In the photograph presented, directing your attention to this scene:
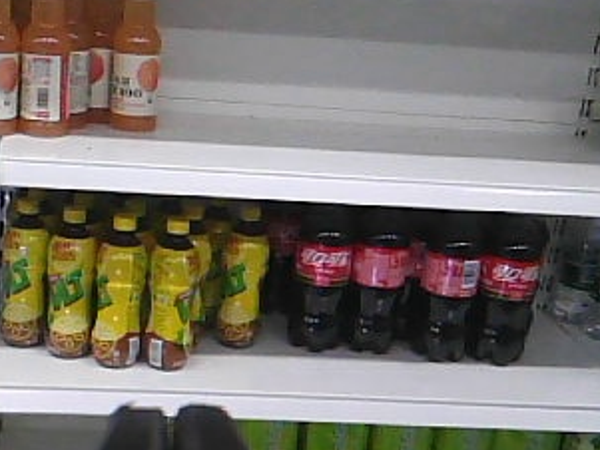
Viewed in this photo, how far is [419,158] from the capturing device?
115.1 cm

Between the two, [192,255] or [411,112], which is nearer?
[192,255]

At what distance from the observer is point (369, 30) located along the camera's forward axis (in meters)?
1.522

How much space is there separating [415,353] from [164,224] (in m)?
0.354

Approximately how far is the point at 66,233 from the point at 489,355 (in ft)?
1.787

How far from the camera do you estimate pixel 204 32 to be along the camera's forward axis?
1.473m

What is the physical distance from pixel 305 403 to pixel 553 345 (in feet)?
1.217

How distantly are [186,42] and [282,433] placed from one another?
1.958ft

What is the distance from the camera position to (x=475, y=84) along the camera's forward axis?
1.353 m

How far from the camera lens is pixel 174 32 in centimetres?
146.4

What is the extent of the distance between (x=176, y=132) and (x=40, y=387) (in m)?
0.390

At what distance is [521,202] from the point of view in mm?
1077

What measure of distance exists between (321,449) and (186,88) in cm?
57.6

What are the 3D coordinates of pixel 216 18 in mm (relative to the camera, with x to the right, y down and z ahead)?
(-125, -308, 1470)

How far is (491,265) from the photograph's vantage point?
45.90 inches

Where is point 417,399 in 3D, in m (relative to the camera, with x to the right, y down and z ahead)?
(0.129, 0.196, 1.132)

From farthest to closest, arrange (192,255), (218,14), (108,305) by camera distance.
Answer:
(218,14) > (108,305) > (192,255)

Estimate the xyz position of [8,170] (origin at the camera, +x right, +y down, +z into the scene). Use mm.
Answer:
(-335, -64, 1109)

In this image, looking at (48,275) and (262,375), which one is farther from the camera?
(48,275)

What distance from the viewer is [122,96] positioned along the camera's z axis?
1308 mm

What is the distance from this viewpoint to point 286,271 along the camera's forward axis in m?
1.203

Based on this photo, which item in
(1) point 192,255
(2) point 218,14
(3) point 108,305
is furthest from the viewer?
(2) point 218,14
